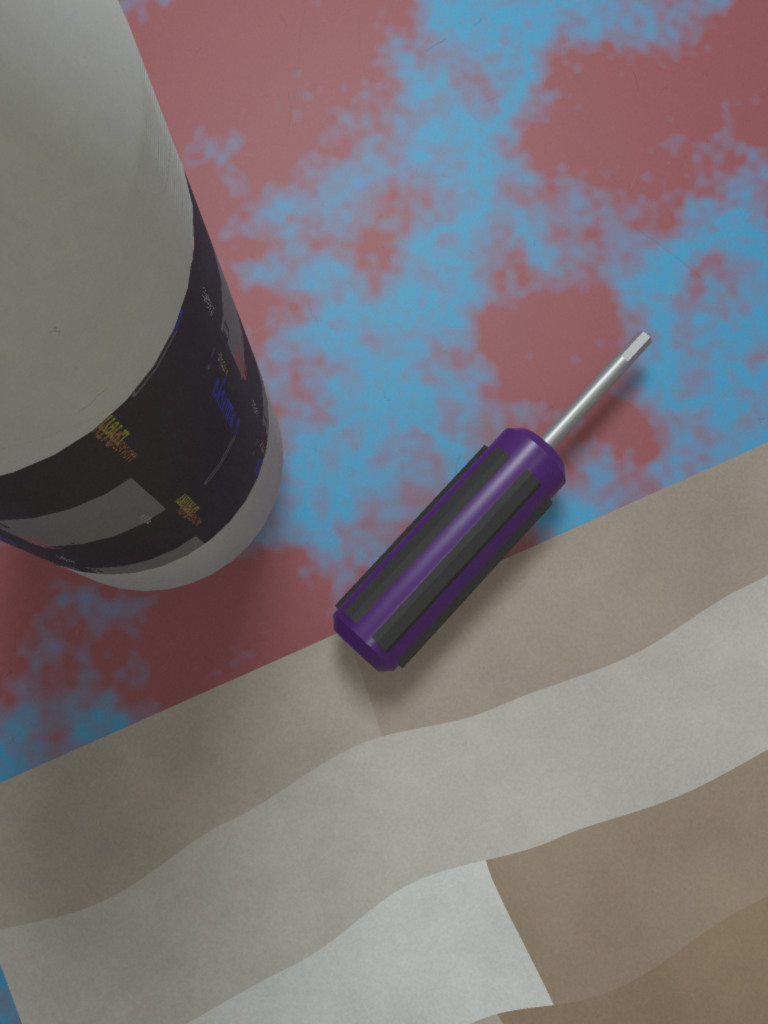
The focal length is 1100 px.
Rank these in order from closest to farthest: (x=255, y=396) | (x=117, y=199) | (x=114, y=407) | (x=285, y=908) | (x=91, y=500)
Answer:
(x=117, y=199) → (x=114, y=407) → (x=91, y=500) → (x=255, y=396) → (x=285, y=908)

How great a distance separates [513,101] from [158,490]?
0.633 ft

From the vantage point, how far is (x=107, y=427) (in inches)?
6.57

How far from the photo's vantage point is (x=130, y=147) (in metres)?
0.131

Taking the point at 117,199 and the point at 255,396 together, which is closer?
the point at 117,199

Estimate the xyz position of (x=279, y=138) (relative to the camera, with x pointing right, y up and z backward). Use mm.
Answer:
(-32, 113, -334)

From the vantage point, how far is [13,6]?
11.3 cm

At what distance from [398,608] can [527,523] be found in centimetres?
4.3

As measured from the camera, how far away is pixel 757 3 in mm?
341

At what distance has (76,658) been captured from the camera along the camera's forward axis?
1.007 feet

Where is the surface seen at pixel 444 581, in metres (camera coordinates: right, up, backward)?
(0.016, -0.018, -0.287)

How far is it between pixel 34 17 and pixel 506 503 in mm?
193

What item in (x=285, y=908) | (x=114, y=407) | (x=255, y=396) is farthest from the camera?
(x=285, y=908)

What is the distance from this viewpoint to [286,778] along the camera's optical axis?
0.301 metres

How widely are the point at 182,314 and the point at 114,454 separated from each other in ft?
0.086

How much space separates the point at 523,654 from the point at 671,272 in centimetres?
12.1

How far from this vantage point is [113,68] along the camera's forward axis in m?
0.129

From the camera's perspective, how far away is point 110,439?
0.171 metres

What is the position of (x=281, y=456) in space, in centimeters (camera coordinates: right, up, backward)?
(-2.9, 1.6, -31.1)

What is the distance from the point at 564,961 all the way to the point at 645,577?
105mm

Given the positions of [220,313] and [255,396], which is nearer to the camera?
[220,313]

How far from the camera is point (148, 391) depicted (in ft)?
0.557

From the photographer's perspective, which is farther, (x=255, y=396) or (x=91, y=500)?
(x=255, y=396)
